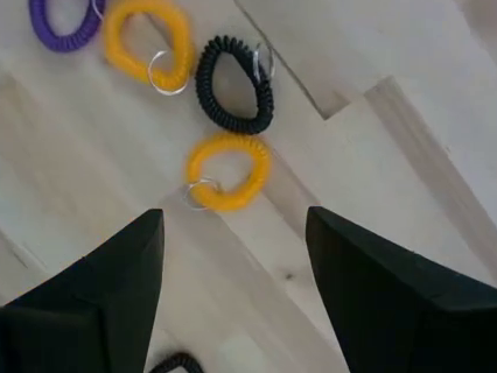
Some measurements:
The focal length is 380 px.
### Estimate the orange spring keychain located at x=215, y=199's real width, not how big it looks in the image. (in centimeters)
Approx. 5.1 cm

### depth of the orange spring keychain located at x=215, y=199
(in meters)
Approx. 0.242 m

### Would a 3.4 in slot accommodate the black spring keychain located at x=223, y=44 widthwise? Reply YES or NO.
YES

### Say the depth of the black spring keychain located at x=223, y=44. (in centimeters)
Approx. 21.0 cm

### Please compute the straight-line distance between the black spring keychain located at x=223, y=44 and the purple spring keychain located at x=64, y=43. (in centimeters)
Approx. 9.3 cm

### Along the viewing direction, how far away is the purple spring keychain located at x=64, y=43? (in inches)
Approx. 8.7 in

